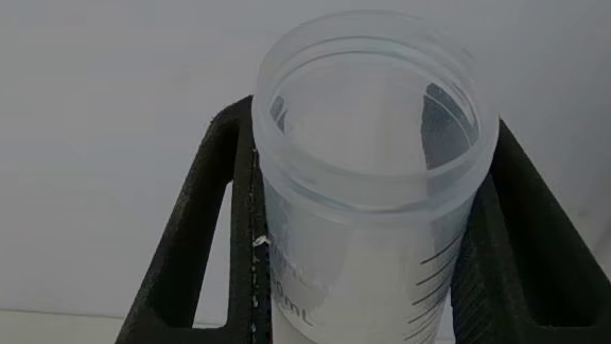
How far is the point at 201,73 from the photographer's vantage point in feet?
1.00

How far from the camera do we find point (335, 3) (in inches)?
11.16

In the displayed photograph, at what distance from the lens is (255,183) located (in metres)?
0.14

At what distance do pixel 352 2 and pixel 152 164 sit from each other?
12.9 cm

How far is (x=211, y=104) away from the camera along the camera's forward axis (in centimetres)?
31.6

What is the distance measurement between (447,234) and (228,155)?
5.2cm

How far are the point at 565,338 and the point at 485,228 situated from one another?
2.8cm

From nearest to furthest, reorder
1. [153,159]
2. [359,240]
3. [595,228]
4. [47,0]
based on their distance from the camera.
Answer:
[359,240] < [47,0] < [153,159] < [595,228]

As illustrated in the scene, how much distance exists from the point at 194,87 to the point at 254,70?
28mm

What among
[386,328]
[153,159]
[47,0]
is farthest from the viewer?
[153,159]

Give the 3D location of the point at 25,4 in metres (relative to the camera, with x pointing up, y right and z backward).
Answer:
(0.069, -0.115, -0.279)

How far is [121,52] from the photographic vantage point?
296mm

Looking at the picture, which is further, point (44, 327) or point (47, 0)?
point (44, 327)

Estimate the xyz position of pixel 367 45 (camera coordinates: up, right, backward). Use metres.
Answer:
(0.029, 0.014, -0.157)

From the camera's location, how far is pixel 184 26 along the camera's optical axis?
0.944 ft

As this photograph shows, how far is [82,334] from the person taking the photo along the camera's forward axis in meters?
0.42

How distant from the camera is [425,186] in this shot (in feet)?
0.42

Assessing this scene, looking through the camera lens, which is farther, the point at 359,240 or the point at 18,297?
the point at 18,297

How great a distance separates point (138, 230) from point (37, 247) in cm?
6.0

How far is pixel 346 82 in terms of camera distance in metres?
0.16

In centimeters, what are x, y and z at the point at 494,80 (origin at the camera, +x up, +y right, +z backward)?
(4.2, 8.5, -31.1)

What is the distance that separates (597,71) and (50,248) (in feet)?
0.97
